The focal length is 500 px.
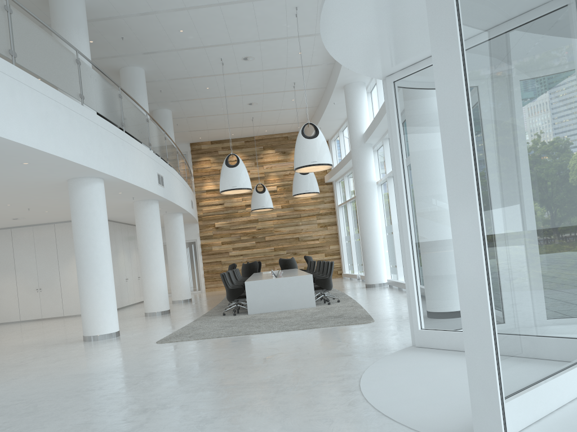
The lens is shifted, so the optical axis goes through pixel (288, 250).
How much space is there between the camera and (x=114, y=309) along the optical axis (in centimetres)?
965

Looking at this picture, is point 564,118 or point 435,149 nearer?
point 564,118

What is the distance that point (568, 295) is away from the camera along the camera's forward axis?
2.42 meters

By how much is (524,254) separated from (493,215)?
0.26 meters

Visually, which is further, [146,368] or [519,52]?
[146,368]

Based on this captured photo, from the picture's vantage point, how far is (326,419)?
11.8 ft

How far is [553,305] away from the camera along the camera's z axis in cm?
246

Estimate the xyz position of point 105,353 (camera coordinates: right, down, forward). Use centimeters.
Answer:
(-284, 160, 774)

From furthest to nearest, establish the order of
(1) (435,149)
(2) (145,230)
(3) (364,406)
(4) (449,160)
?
(2) (145,230) > (1) (435,149) > (3) (364,406) > (4) (449,160)

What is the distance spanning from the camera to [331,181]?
868 inches

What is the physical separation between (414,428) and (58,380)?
4.57 metres

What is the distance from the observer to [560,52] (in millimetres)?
2380

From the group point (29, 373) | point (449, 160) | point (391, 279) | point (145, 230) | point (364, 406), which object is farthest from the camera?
point (391, 279)

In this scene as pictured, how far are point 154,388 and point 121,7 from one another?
8587 mm

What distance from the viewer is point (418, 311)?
567cm

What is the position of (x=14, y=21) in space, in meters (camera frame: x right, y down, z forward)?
(-3.83, -3.21, 6.99)

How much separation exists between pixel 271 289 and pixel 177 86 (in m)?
7.81

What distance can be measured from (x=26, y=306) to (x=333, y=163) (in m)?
13.3

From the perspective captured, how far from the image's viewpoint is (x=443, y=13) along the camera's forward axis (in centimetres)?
273

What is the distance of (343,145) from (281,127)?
112 inches

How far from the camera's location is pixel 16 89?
6770 millimetres

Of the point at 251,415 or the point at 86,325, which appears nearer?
the point at 251,415

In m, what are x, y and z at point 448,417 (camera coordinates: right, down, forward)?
(1.07, 1.12, 3.34)
